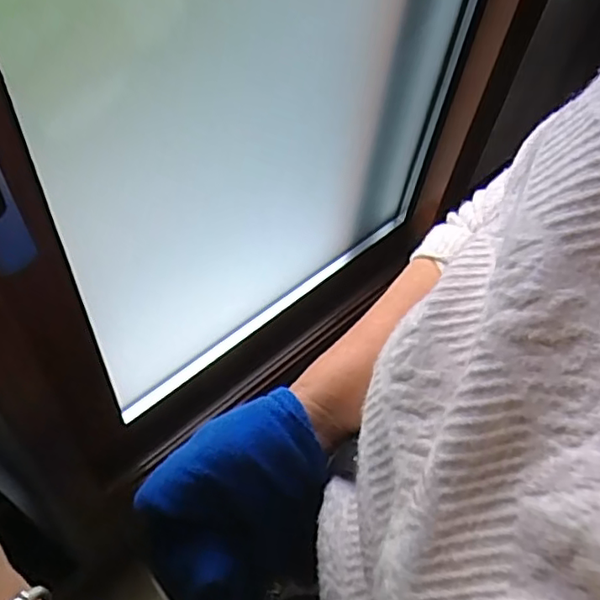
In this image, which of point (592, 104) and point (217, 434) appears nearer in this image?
point (592, 104)

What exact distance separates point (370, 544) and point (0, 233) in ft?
0.956

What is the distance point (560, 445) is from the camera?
0.658 feet

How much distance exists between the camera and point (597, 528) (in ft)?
0.578

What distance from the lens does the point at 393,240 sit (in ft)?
3.232

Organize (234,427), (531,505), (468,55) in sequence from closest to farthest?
(531,505)
(234,427)
(468,55)

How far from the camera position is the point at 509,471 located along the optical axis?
0.209 m

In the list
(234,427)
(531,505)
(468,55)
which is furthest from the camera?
(468,55)

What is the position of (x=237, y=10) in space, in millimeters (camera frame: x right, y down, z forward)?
(-74, -343, 670)

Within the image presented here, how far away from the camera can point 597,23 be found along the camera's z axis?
92.9 cm

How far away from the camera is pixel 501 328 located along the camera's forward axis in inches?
8.21

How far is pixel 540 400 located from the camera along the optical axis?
8.06 inches

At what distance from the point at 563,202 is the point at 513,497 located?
0.099 m

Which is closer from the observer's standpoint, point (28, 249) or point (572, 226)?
point (572, 226)

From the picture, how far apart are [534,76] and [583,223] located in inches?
33.35

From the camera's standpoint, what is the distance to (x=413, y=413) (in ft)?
0.831

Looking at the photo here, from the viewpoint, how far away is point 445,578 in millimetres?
210

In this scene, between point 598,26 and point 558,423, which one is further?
point 598,26

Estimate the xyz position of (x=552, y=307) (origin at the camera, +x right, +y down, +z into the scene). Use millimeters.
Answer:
(83, 2, 202)

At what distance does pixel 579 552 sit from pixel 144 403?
0.661 metres

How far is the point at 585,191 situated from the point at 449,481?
4.22 inches

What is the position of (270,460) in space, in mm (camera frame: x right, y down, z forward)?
(-19, 100, 385)

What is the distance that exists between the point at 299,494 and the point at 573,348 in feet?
0.776
